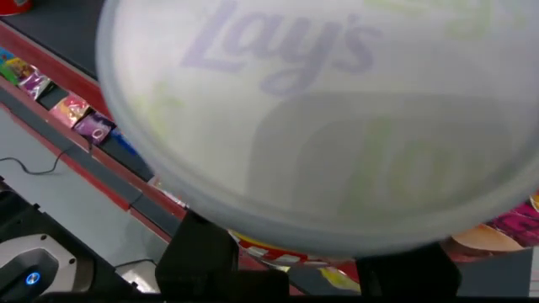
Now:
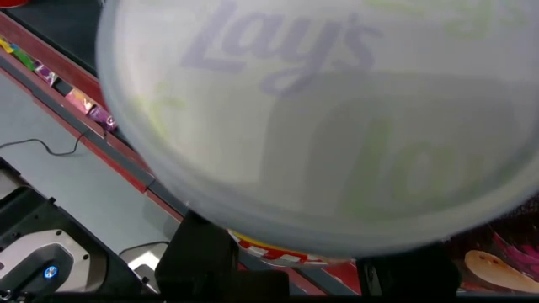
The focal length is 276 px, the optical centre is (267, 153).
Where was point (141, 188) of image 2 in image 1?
[125, 206]
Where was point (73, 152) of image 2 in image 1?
[52, 171]
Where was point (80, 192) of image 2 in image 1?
[58, 212]
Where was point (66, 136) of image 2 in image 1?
[45, 155]
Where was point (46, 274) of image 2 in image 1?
[28, 281]
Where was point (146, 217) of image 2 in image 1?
[129, 236]
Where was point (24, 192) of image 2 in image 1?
[7, 197]
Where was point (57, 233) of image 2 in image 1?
[42, 238]
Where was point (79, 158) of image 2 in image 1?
[59, 177]
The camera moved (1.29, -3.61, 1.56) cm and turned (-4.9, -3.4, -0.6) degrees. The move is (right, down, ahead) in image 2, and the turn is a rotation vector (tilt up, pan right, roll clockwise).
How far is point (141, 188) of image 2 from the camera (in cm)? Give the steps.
In image 1: (125, 206)
Lens distortion: small
With the camera's turn undone = (125, 206) rotated by (4.9, 3.4, 0.6) degrees = (146, 179)
Disparity in y = 179 - 188 = -9 px, too small to triangulate
Depth by eye ≈ 115.6 cm
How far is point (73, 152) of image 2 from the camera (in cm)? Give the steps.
In image 1: (52, 171)
Lens distortion: small
With the camera's turn undone = (52, 171) rotated by (4.9, 3.4, 0.6) degrees = (77, 145)
Disparity in y = 145 - 152 = -7 px, too small to triangulate
Depth by eye ≈ 131.2 cm
